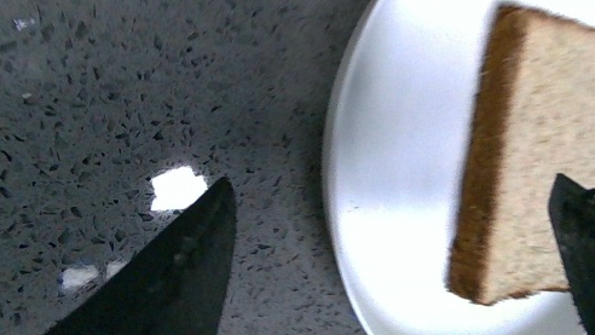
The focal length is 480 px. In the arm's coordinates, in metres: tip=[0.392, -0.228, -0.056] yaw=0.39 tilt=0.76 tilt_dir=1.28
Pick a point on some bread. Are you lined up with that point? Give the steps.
Bread: at (585, 103)
Where the gripper would land if lowered vertically: (293, 172)
Gap right in the picture ≈ 0.105 m
Gap up in the picture ≈ 0.024 m
Picture right, in the arm's axes = (cos(yaw), sin(yaw)) = (cos(0.39), sin(0.39)) = (0.925, 0.380)
Picture up, in the arm's axes = (-sin(yaw), cos(yaw)) = (-0.380, 0.925)
Move = gap right × picture right + gap up × picture up = 0.105 × (0.925, 0.380) + 0.024 × (-0.380, 0.925) = (0.088, 0.062) m
New position = tip + move = (0.392, -0.228) + (0.088, 0.062) = (0.480, -0.166) m
Length of the move = √(0.088² + 0.062²) = 0.108 m
Lined up (within 0.02 m)? 0.108 ≥ 0.02, so no
